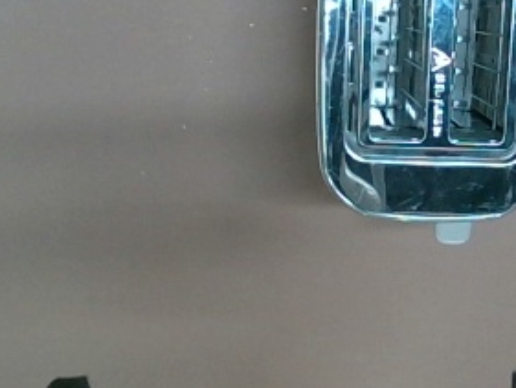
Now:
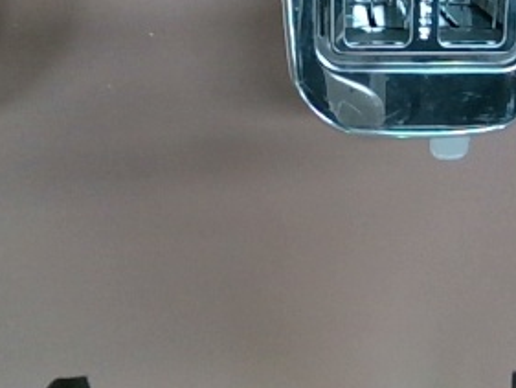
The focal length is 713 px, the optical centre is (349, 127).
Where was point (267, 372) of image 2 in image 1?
out of view
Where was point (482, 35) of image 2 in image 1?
[484, 135]
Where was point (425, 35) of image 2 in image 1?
[437, 133]
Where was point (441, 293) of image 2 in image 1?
[438, 377]
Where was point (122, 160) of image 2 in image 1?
[147, 242]
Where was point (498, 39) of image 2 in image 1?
[498, 139]
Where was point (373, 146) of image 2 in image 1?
[386, 232]
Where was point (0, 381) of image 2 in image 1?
out of view
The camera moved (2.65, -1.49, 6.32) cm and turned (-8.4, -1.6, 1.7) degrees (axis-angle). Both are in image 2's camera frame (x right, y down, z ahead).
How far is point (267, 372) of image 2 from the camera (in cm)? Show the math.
Match in image 1: out of view, so can't triangulate
Estimated depth: about 66.4 cm
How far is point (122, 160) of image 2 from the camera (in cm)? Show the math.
Match in image 1: (147, 242)
Lens distortion: small
Without the rotation = (147, 242) rotated by (8.4, 1.6, -1.7) degrees = (173, 142)
Shift in x = 173 - 122 = 51 px
Pixels from centre = 173 - 349 = -176 px
Depth = (focal length * move right - pixels from centre * move ahead) / shift = (713 * 2.65 - (-176) * 6.32) / 51 = (1889.45 - (-1112.32)) / 51 = 3001.77 / 51 = 58.9 cm
